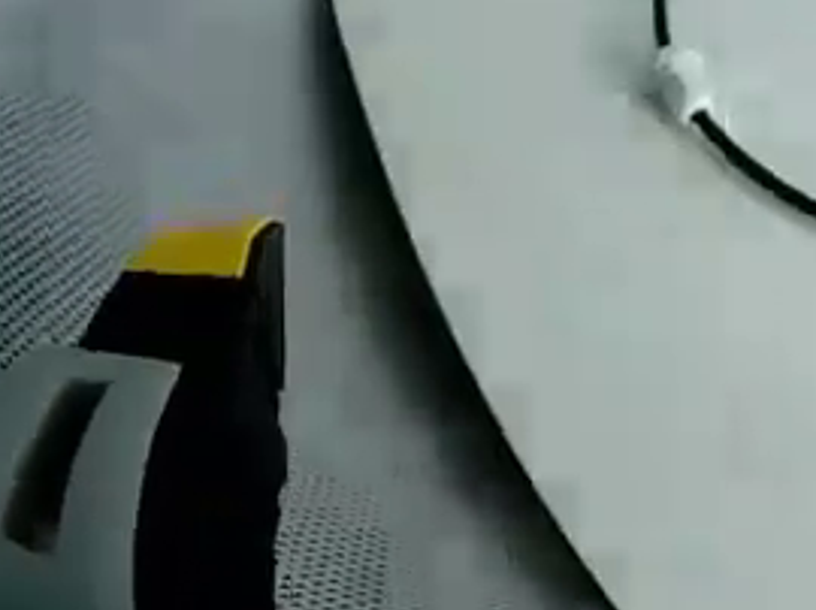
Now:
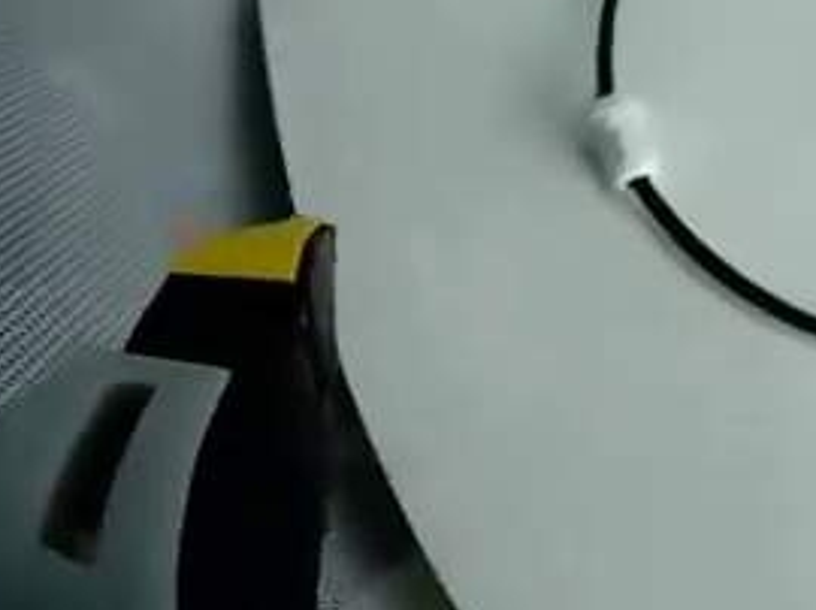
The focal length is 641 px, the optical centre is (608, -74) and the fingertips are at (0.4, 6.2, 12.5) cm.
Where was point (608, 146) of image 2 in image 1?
[672, 89]
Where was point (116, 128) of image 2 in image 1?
[198, 113]
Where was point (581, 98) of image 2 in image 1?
[644, 50]
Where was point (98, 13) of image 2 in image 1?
out of view
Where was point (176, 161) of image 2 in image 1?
[260, 133]
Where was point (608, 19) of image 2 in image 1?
out of view
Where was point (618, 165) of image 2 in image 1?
[681, 104]
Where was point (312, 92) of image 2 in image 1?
[389, 61]
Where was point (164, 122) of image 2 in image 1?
[246, 97]
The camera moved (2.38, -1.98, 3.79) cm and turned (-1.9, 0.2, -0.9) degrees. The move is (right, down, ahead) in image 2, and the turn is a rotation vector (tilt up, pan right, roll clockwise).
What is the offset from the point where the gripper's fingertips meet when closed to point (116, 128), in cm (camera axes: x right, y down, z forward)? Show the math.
Match in image 1: (198, 113)
Lens distortion: too large to triangulate
Depth ≈ 20.1 cm
Right of the camera ≈ -20.8 cm
Down from the camera ≈ 8.5 cm
From the fingertips = (right, down, depth) - fingertips = (-20.8, 8.5, 20.1) - (0.4, 6.2, 12.5) = (-21.2, 2.3, 7.6) cm
Between the fingers? no
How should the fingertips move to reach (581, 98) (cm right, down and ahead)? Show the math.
Match in image 1: (644, 50)
Lens distortion: small
With the camera's turn undone = (644, 50) rotated by (1.9, -0.2, 0.9) degrees = (640, 29)
Disparity in y = 29 - 98 = -69 px
Pixels from centre = 29 - (-74) = 103 px
Depth = (focal length · move down - pixels from centre · move ahead) / disparity = (641 · (-1.98) - 103 · 3.79) / (-69) = (-1269.18 - 390.37) / (-69) = -1659.55 / (-69) = 24.1 cm
Right of the camera = (x - centre x) · depth / focal length = (581 - 608) · 24.1 / 641 = -1.0 cm
Down from the camera = (y - centre y) · depth / focal length = (98 - (-74)) · 24.1 / 641 = 6.5 cm
From the fingertips = (right, down, depth) - fingertips = (-1.0, 6.5, 24.1) - (0.4, 6.2, 12.5) = (-1.4, 0.3, 11.6) cm
Between the fingers? no
